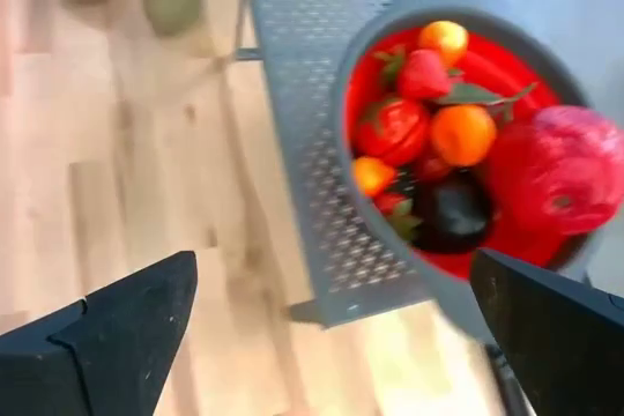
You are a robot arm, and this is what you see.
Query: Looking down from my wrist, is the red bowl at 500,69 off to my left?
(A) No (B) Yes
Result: A
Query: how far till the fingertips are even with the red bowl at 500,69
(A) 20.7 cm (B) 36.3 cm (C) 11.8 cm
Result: A
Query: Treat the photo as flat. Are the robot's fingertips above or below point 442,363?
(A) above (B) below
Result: A
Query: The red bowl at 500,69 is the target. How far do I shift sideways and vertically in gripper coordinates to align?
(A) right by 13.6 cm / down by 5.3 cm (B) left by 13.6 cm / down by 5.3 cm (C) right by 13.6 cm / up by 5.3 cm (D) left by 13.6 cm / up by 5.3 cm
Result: C
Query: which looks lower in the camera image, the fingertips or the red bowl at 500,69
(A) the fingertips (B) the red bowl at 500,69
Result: A
